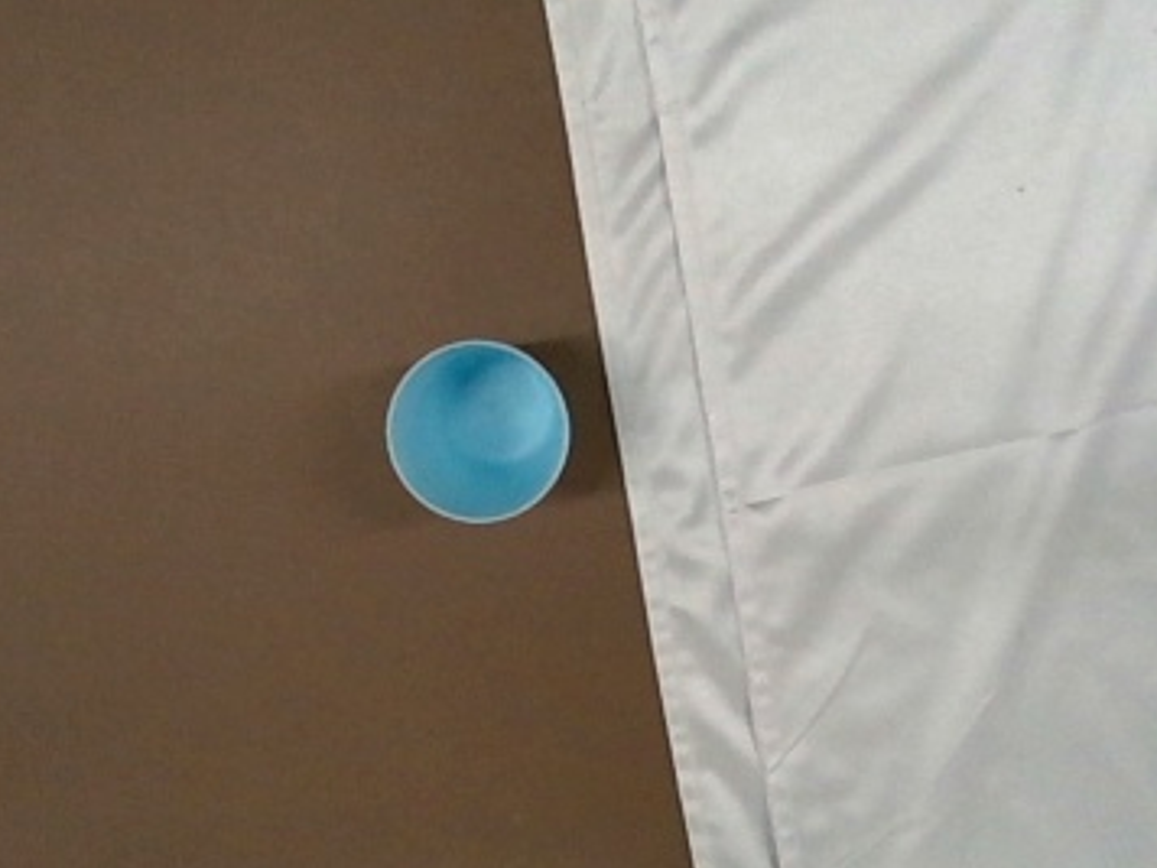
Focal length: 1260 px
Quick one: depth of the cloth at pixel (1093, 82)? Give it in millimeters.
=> 569 mm
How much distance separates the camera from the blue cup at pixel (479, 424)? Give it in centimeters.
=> 58.6 cm
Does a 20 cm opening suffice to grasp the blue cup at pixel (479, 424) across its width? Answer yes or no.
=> yes
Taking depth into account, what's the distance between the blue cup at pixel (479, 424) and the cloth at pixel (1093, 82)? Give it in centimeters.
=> 32.0 cm
